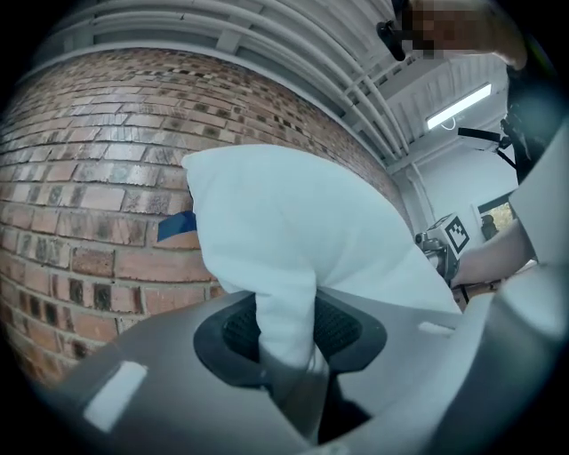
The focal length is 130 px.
pixel <341, 106> compared to pixel <297, 123>, nearer	pixel <297, 123>
d(pixel <265, 115>, pixel <286, 102>)	32.9 cm
pixel <341, 106> distance from pixel <297, 123>	147.8 cm
pixel <404, 212> vs pixel <265, 115> closest	pixel <265, 115>
distance camera to pixel <393, 175>	209.0 cm
measured distance pixel <404, 212> to pixel <291, 104>	240.8 cm
pixel <291, 104> camera depth	66.6 cm
